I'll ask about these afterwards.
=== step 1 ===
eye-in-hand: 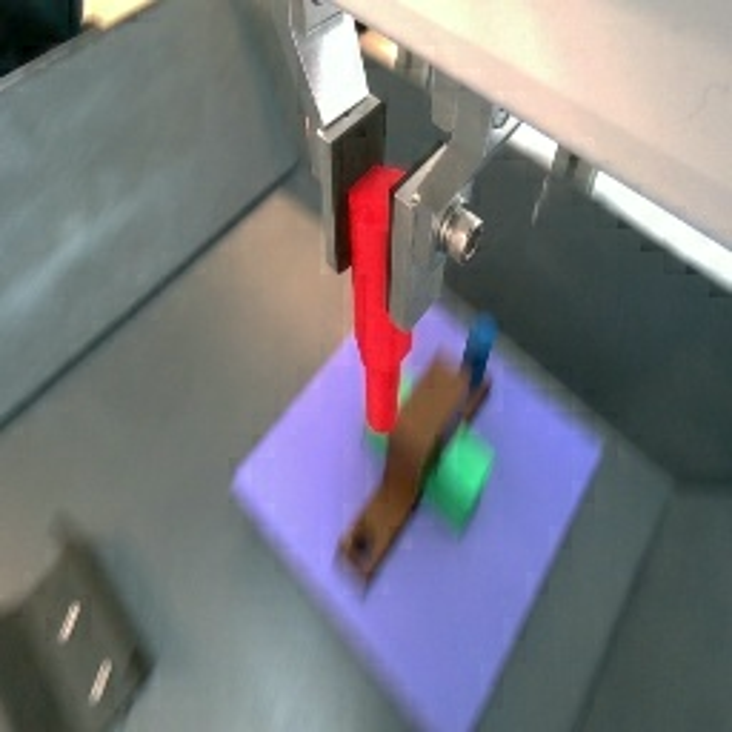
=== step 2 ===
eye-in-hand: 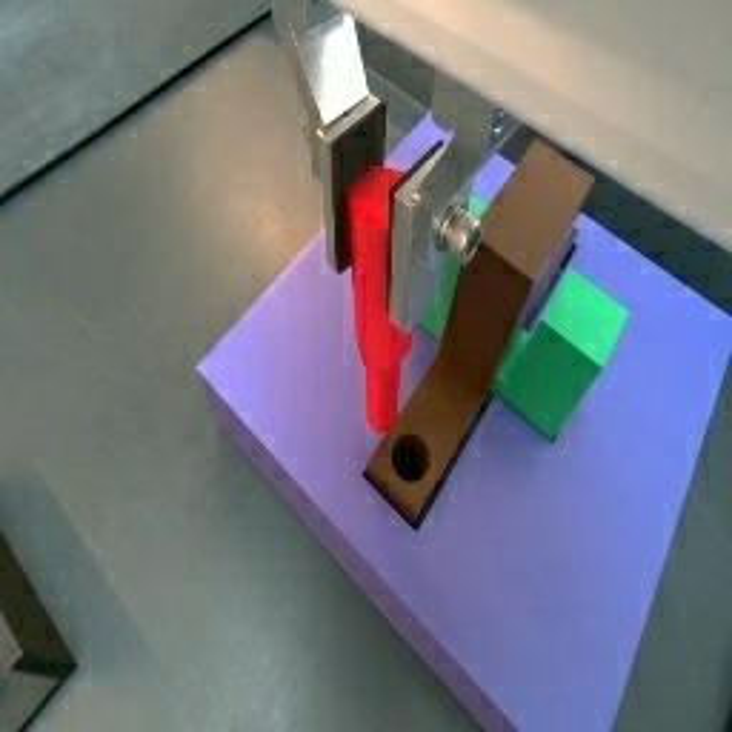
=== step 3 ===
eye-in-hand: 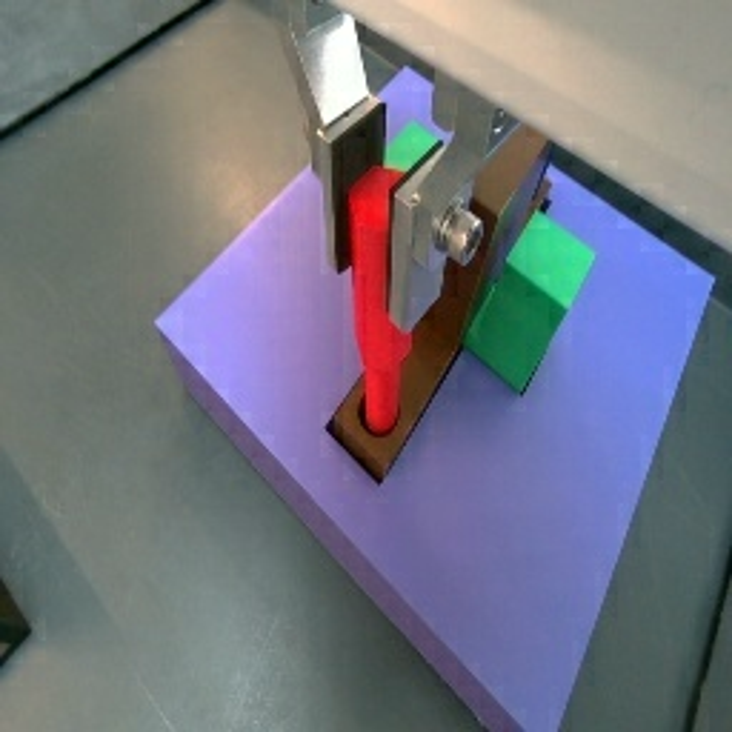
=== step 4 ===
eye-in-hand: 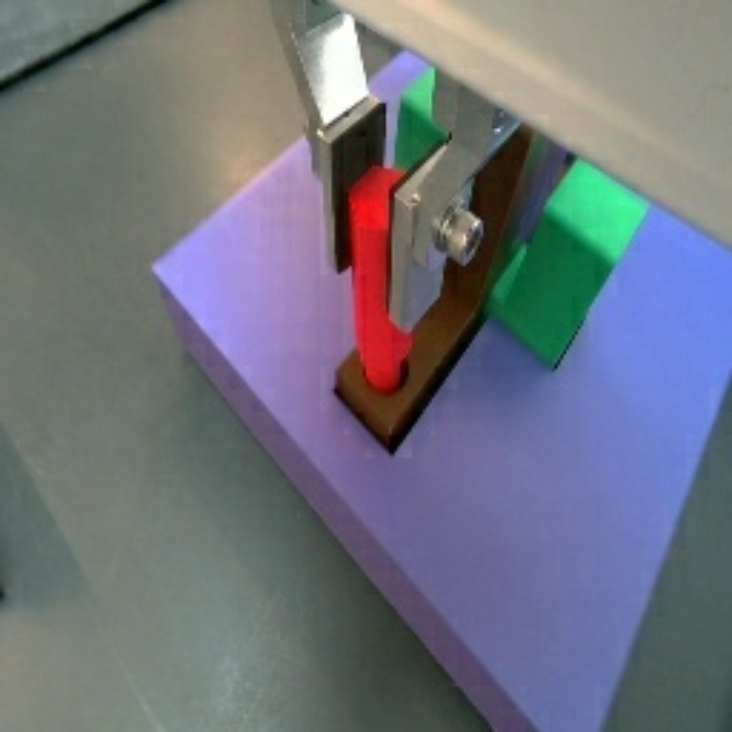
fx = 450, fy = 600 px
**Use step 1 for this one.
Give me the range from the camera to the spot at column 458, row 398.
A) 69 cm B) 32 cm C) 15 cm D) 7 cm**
B

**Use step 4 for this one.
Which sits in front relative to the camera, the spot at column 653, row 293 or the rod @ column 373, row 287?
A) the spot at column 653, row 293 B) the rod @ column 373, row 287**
B

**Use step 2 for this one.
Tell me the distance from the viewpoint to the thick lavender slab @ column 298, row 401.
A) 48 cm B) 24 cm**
B

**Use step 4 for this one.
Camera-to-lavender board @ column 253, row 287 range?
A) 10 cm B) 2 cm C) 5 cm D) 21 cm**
D

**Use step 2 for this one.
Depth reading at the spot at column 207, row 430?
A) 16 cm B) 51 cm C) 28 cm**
C

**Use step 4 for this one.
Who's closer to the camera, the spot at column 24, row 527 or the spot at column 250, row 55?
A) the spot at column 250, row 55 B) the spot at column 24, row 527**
B

